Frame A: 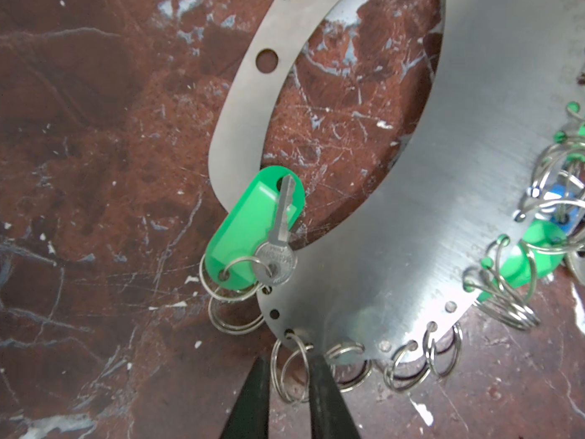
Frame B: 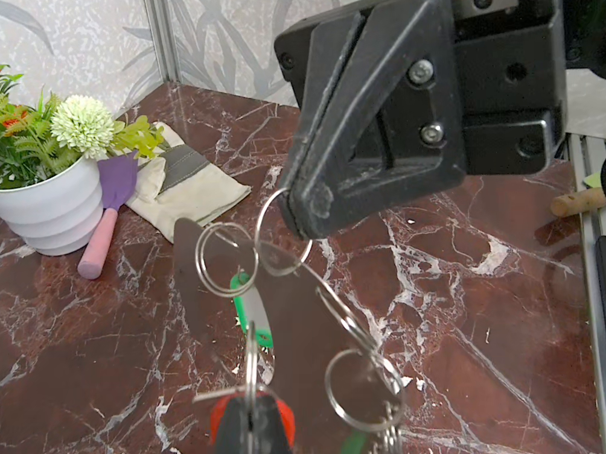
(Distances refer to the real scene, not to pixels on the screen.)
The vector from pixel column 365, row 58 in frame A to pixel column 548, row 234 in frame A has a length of 93 mm.
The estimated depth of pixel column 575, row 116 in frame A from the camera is 98 mm.
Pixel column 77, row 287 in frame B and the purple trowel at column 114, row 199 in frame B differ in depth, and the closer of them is pixel column 77, row 287 in frame B.
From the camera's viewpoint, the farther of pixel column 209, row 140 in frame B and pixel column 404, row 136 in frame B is pixel column 209, row 140 in frame B.
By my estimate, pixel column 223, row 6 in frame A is 110 mm from the camera.
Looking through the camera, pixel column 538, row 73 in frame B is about 140 mm away.
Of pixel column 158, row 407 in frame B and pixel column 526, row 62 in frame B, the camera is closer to pixel column 526, row 62 in frame B.
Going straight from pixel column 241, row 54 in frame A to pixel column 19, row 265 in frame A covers 124 mm.
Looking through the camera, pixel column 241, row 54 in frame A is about 111 mm away.
